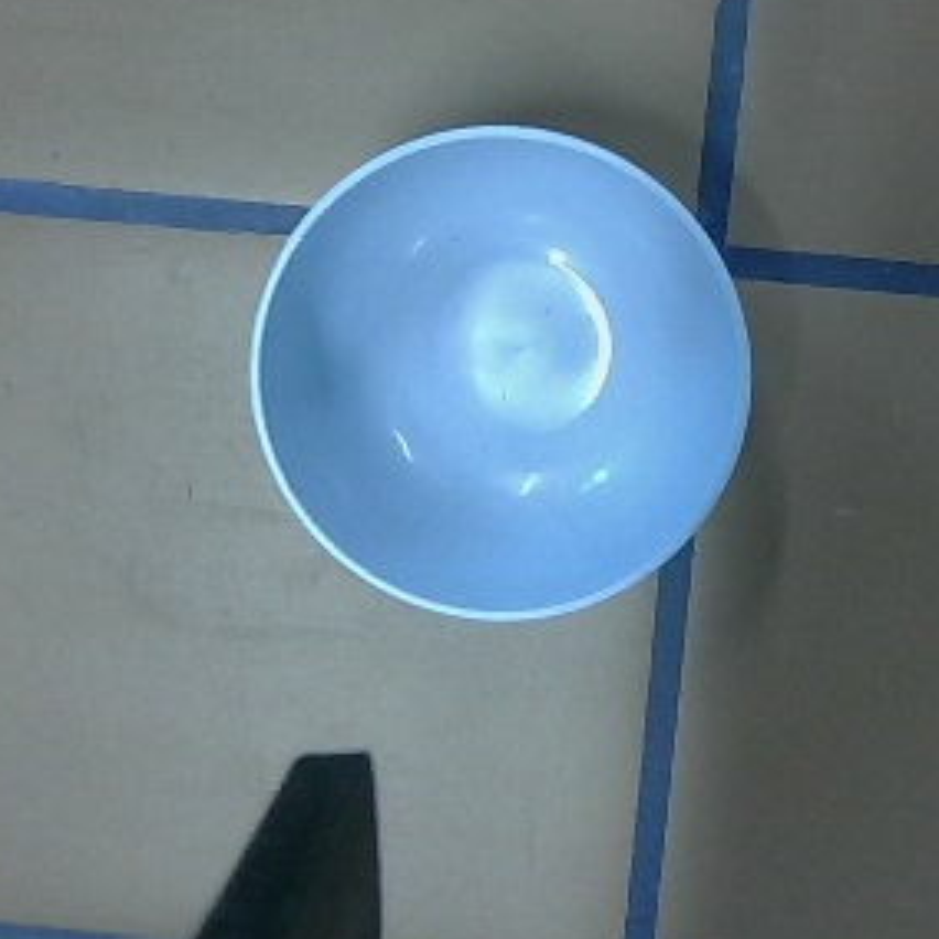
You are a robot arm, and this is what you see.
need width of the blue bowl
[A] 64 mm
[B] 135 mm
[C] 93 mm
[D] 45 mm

[B] 135 mm

